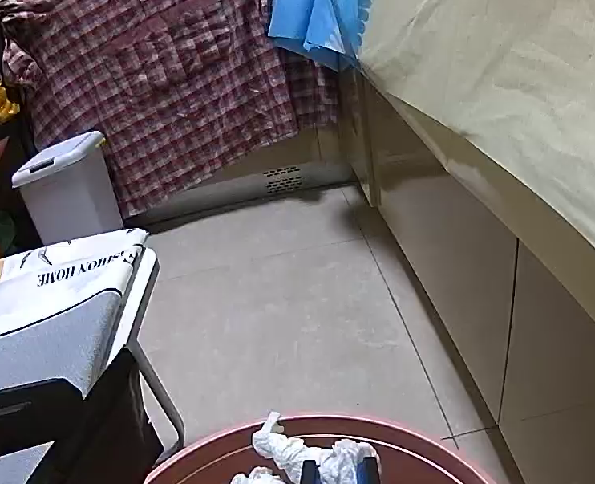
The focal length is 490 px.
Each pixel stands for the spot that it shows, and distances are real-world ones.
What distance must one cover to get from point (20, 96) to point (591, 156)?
4.457ft

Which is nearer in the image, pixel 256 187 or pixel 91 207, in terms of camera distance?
pixel 91 207

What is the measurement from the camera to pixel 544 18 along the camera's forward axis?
0.170 m

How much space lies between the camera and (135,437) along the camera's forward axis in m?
0.174

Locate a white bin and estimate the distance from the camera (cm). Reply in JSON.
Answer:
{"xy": [68, 192], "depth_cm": 107.7}

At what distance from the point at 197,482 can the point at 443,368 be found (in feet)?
1.670

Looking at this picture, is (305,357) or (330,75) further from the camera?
(330,75)

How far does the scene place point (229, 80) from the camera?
121.4 cm

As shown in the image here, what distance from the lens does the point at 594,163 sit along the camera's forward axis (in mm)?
130

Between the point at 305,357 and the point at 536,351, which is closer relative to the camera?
the point at 536,351

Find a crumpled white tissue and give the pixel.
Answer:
(289,473)

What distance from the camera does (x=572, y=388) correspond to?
0.291 meters

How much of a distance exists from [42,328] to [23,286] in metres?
0.108

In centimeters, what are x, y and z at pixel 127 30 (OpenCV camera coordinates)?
(-43.2, -55.8, 113.0)

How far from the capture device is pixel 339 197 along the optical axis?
4.460ft

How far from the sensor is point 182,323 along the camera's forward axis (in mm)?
957

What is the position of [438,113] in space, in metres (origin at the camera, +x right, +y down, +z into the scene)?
(0.086, -0.085, 0.299)

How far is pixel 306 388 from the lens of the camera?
0.730 m

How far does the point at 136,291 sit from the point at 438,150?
280 millimetres
